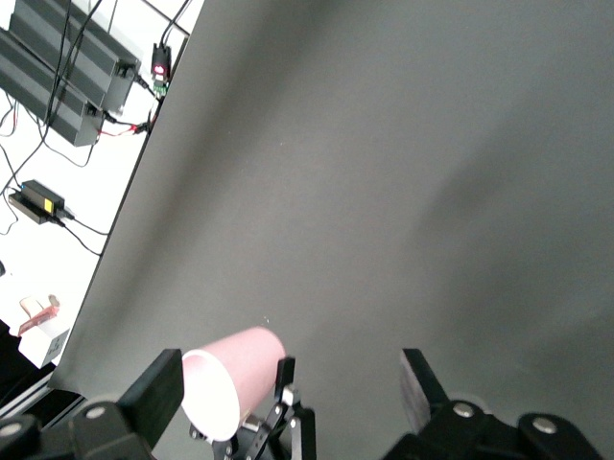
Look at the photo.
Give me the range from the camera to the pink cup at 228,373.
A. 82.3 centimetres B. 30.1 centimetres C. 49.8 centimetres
B. 30.1 centimetres
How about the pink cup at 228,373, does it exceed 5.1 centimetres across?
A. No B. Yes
B. Yes
